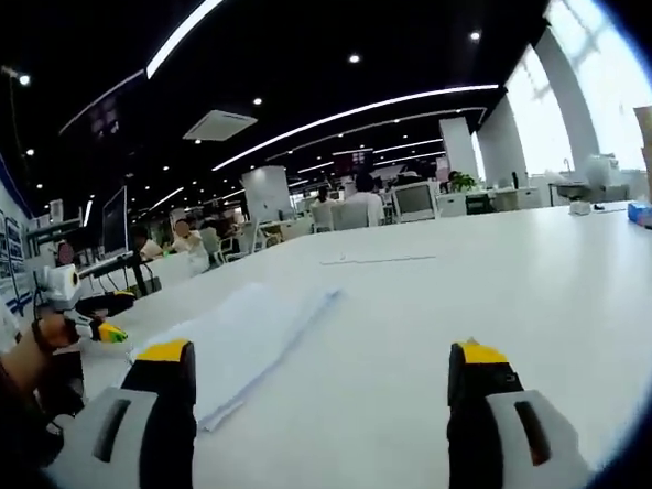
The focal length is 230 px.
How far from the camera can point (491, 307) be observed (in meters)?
0.219

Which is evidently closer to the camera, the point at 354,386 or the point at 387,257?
the point at 354,386

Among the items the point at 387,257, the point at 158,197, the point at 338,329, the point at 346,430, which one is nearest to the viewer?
the point at 346,430

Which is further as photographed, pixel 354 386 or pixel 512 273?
pixel 512 273

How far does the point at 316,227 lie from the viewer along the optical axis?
4.102 m

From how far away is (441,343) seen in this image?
19.4cm

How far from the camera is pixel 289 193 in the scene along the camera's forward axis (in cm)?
561.3

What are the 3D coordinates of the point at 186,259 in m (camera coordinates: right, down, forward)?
(-1.408, 0.154, 2.041)

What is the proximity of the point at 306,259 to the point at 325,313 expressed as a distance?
0.383 m

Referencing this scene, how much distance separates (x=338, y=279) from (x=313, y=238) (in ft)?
2.227

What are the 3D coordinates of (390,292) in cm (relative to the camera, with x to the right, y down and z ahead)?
(10.0, 7.4, 34.5)

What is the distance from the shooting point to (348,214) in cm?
254.4

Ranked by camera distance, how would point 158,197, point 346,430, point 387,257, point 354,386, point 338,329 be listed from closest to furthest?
point 346,430
point 354,386
point 338,329
point 387,257
point 158,197

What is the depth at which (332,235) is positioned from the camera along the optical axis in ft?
3.604

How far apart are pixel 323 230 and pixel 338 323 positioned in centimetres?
381.6

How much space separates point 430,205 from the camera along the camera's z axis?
233.0 centimetres

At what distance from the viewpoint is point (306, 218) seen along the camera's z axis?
13.240 feet

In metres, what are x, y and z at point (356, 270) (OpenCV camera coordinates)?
(0.065, 0.055, 0.489)

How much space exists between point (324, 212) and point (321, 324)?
3766mm

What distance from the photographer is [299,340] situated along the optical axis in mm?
256

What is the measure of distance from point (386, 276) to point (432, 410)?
0.993 feet

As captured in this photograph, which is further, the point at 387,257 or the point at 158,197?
the point at 158,197

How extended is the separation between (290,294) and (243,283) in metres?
0.189
